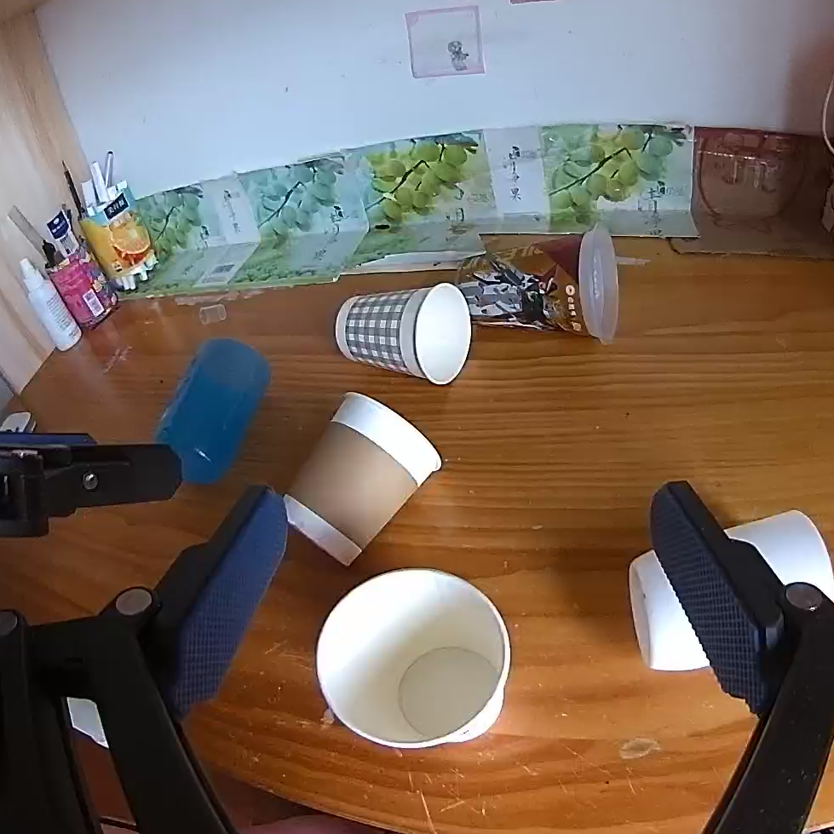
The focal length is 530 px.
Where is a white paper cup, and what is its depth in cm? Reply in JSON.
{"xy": [417, 334], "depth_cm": 34.7}
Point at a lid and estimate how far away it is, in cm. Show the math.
Location: (597, 246)
Endpoints: (595, 227), (602, 341)
Span in the image = sqrt((602 - 595)^2 + (341 - 227)^2) = 114 px
Actual span: about 8.2 cm
Depth = focal length * actual span / span in the image = 530 * 8.2 / 114 = 38.1 cm
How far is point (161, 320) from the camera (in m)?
0.537
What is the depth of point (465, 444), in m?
0.343
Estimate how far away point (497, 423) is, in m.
0.351
